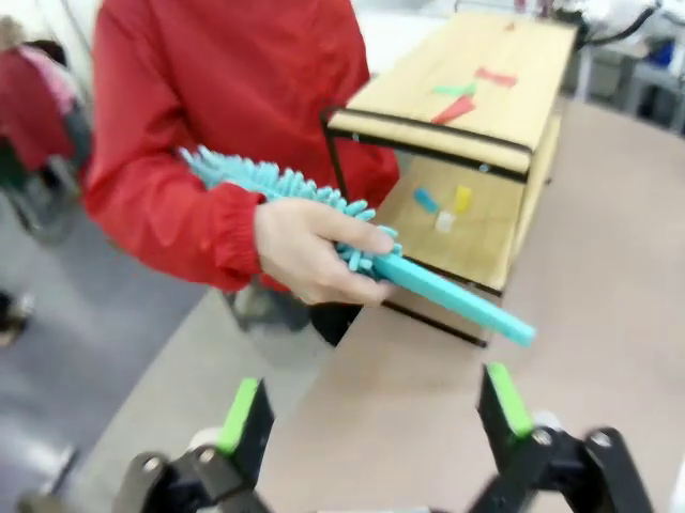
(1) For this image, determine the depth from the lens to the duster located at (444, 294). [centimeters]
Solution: around 30.2 centimeters
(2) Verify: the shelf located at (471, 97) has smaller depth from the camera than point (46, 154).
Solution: yes
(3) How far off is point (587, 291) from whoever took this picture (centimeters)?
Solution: around 56.4 centimeters
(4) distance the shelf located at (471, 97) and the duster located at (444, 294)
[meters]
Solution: around 0.204 meters
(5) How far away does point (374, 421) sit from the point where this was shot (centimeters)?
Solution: around 51.6 centimeters
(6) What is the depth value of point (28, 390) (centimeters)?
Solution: around 172.2 centimeters
